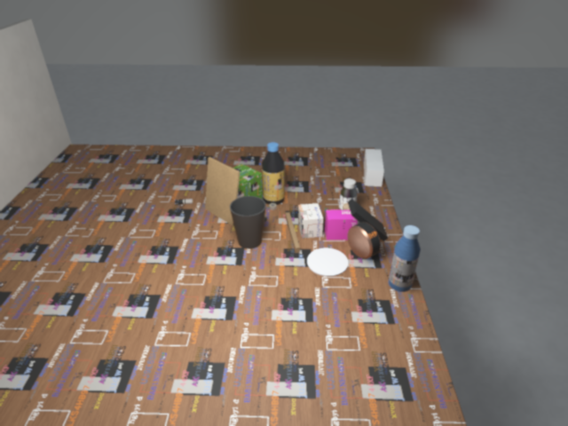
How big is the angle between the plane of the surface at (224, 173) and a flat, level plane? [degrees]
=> 78
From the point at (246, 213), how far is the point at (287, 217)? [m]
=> 0.126
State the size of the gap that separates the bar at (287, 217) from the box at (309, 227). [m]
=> 0.016
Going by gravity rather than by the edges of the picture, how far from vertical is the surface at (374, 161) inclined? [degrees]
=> 90
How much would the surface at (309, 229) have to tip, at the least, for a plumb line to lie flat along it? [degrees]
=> 0
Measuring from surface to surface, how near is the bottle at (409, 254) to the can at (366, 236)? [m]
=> 0.057
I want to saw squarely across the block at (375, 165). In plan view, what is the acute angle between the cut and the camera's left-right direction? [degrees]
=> 8
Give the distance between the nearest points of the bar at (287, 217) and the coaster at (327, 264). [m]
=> 0.026
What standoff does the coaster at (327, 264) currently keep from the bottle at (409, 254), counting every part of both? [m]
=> 0.099
